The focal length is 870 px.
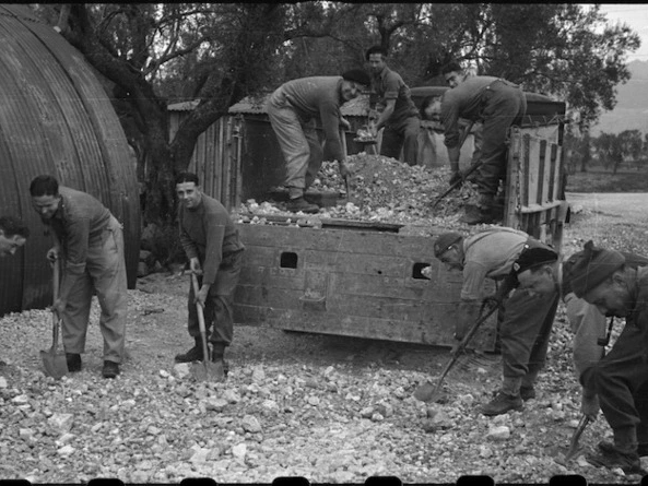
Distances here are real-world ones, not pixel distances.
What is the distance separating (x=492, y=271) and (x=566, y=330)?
2.16 meters

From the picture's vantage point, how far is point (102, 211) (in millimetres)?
6265

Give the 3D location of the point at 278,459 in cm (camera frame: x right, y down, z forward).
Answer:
(-27, 127, 507)

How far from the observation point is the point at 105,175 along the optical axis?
8569 millimetres

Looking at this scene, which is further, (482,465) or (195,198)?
(195,198)

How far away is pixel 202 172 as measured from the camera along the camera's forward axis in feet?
34.6

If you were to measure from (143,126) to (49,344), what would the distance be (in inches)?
180

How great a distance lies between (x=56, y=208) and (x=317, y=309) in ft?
7.01

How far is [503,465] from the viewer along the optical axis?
5.01 metres

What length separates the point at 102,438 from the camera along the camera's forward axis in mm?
5206

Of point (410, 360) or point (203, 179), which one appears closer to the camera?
point (410, 360)

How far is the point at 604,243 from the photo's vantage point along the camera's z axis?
895cm

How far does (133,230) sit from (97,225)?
2.69 m

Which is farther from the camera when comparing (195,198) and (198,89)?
(198,89)

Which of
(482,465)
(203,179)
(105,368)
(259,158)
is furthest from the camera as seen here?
(203,179)

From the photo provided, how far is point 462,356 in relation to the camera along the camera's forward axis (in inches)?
274

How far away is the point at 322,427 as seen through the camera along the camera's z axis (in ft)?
18.7

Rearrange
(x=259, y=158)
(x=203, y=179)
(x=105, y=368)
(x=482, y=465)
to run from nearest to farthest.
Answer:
(x=482, y=465) < (x=105, y=368) < (x=259, y=158) < (x=203, y=179)

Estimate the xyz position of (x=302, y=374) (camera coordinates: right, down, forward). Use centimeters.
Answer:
(-17, 101, 667)

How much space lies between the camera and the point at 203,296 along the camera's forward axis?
643cm

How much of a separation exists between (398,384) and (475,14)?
3123 mm

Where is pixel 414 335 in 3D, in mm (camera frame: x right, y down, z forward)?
(699, 716, 6676)

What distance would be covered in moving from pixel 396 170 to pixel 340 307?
5.99ft
